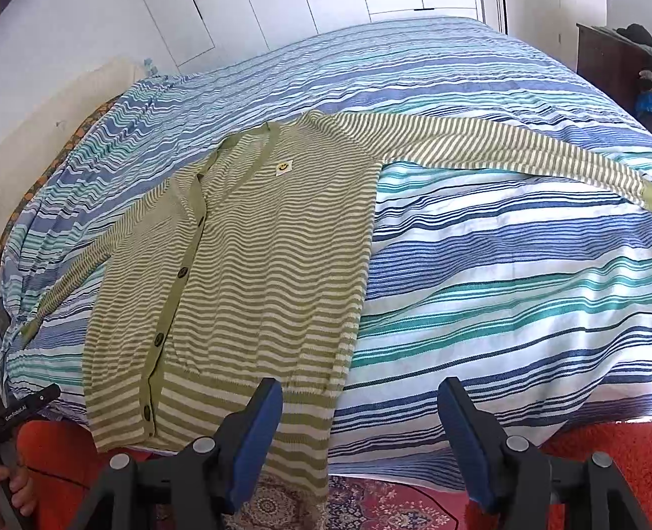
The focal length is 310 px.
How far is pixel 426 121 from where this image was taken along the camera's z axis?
0.389m

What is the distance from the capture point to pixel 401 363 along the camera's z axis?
183 mm

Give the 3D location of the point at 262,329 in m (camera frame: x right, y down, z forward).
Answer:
(-0.050, 0.049, 0.233)

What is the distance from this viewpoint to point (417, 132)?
377 millimetres

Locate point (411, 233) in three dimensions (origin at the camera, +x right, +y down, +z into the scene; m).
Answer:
(0.075, -0.028, 0.265)

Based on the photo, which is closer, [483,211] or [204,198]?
[483,211]

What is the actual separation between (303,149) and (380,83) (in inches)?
10.36

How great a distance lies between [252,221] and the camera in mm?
347

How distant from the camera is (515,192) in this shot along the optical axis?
25.5 cm

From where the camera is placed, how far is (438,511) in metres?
0.437

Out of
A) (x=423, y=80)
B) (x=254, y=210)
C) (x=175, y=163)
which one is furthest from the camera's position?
(x=175, y=163)

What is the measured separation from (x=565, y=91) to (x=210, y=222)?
654mm

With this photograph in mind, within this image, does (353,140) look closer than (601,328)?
No

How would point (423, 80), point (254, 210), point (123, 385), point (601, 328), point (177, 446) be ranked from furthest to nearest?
point (423, 80)
point (254, 210)
point (123, 385)
point (177, 446)
point (601, 328)

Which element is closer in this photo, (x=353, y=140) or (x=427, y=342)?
(x=427, y=342)

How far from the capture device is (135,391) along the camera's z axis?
256 mm

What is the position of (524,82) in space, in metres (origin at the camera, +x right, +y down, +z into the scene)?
(0.364, -0.372, 0.428)

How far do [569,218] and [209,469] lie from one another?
0.314 metres

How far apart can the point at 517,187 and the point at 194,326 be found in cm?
33.9

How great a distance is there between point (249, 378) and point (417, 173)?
0.268 m

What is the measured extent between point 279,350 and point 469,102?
458mm

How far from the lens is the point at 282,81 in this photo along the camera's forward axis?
30.24 inches

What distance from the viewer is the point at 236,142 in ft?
1.823
